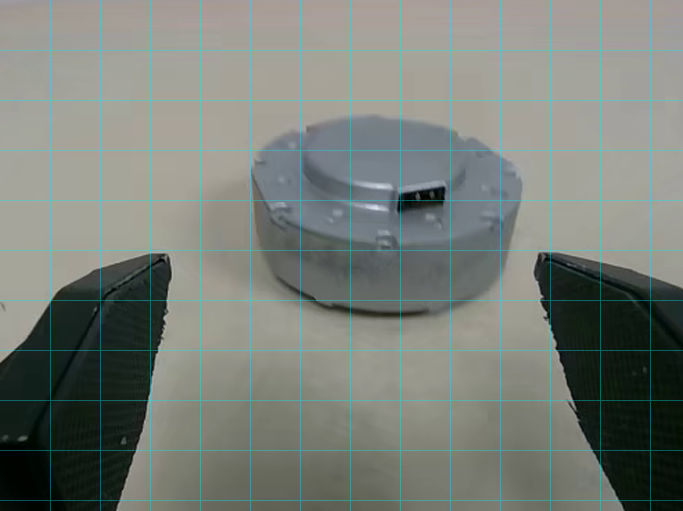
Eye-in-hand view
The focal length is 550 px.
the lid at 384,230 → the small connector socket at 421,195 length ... 1.8 centimetres
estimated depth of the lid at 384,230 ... 16.9 centimetres
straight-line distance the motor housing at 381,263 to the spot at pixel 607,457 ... 9.4 centimetres
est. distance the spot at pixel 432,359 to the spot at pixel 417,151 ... 7.3 centimetres
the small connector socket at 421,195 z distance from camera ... 17.6 centimetres
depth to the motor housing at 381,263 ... 16.9 centimetres
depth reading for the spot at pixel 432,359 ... 16.2 centimetres
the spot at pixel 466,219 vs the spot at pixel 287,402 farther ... the spot at pixel 466,219
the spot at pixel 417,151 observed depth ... 19.2 centimetres
